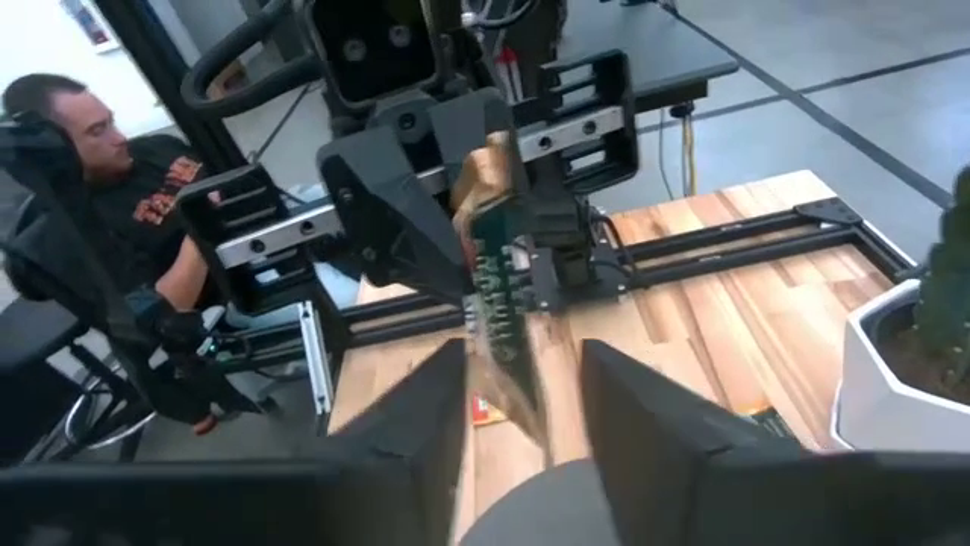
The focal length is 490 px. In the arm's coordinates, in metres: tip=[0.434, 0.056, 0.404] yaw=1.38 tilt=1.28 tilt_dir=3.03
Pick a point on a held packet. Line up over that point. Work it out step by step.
Held packet: pixel (500, 296)
Where the gripper would land: below the picture
Offset right in the picture ≈ -0.005 m
Offset up in the picture ≈ 0.017 m
Picture right, in the arm's axes = (cos(yaw), sin(yaw)) = (cos(1.38), sin(1.38)) = (0.190, 0.982)
Picture up, in the arm's axes = (-sin(yaw), cos(yaw)) = (-0.982, 0.190)
Move = offset right × picture right + offset up × picture up = -0.005 × (0.190, 0.982) + 0.017 × (-0.982, 0.190) = (-0.018, -0.002) m
Goal = tip + move = (0.434, 0.056) + (-0.018, -0.002) = (0.416, 0.054) m
Distance to move = √((-0.018)² + (-0.002)²) = 0.018 m
Lined up before moving (within 0.02 m)? 0.018 < 0.02, so yes
